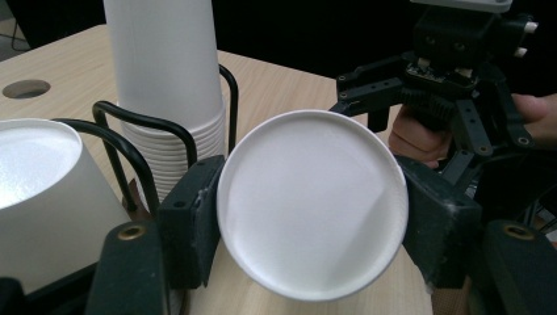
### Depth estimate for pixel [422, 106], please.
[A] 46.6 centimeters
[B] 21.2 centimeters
[B]

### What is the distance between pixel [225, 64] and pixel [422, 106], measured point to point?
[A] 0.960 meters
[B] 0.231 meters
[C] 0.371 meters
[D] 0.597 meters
[C]

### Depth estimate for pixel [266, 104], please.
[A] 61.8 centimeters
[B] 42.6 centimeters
[B]

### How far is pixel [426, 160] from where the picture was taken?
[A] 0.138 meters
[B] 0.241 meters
[B]

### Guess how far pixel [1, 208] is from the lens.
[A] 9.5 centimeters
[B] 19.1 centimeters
[A]

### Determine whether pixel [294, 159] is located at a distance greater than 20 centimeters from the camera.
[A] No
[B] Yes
[A]

